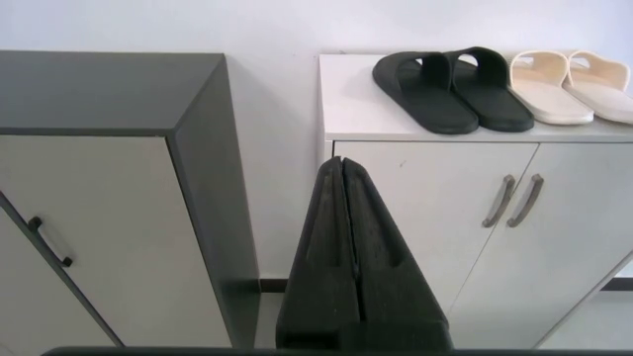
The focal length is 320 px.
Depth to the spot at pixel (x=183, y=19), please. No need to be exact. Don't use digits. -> fifty centimetres
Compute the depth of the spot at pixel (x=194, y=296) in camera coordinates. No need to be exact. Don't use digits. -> fifty-seven centimetres
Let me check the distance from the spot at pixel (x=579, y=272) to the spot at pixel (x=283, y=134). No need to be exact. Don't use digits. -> fifty-six centimetres
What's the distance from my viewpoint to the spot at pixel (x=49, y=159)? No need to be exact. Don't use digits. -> thirty-seven centimetres
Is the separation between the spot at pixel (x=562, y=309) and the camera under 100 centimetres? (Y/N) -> Y
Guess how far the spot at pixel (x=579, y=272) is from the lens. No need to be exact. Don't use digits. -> fifty-two centimetres
